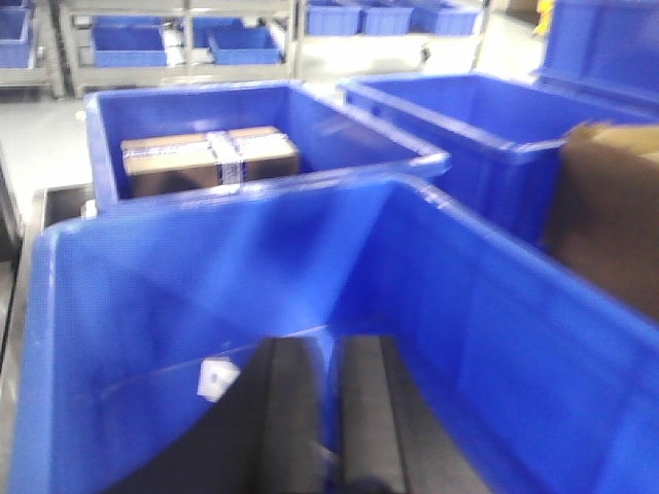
Give the depth of the blue bin seen at <154, 298> relative to the camera. roughly 43.4 centimeters
Work out how much farther the taped cardboard box seen at <211, 160> lies from the camera than the brown carton seen at <608, 216> does. roughly 19.3 centimeters
distance the brown carton seen at <608, 216> and the blue bin seen at <154, 298> roughly 46.3 centimeters
